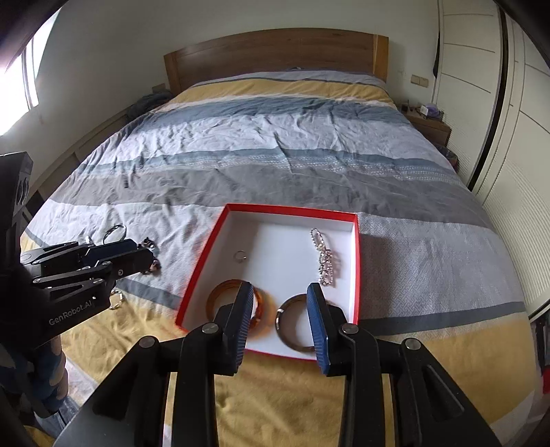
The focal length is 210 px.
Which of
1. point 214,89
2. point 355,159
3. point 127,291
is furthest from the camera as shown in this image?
point 214,89

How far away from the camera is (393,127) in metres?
0.667

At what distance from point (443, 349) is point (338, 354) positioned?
0.248 meters

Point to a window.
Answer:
(31,76)

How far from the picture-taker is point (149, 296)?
272 millimetres

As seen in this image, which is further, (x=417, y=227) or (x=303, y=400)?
(x=417, y=227)

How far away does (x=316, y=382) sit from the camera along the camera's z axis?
19.0 cm

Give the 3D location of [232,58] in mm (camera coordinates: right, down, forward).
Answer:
(-375, -1404, 1226)

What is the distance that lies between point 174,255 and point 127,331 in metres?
0.152

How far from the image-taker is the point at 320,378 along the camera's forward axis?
193mm

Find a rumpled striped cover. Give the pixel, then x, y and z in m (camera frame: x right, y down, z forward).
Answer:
(292, 155), at (0.032, -0.201, 0.513)

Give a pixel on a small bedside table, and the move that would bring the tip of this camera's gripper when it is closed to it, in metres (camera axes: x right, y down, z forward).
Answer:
(430,127), offset (1.093, -0.813, 0.981)

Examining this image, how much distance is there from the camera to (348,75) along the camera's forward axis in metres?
1.071

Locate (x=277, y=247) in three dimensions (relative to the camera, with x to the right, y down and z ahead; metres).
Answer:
(-0.003, 0.019, 0.317)

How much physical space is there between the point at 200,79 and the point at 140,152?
1241mm

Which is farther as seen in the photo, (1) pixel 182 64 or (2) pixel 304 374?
(1) pixel 182 64

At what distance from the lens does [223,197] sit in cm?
40.9

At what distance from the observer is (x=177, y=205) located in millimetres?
403

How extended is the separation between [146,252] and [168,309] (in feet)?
0.474

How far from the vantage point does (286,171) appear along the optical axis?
0.456 m
